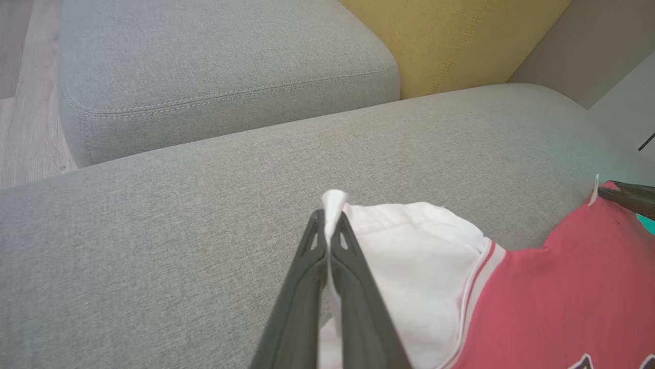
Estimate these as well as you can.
Between the surface at column 221, row 248 and the surface at column 413, row 192, the object deeper in the scene is the surface at column 413, row 192.
Between the surface at column 556, row 73 and the surface at column 553, row 353, the object deeper in the scene is the surface at column 556, row 73.
Between the surface at column 88, row 182 and the surface at column 592, row 52, the object deeper in the scene is the surface at column 592, row 52.
The range from the camera to the surface at column 280, row 139 is 26.4 centimeters.
distance from the surface at column 88, row 182 to the surface at column 221, row 248 is roughly 13.7 centimeters
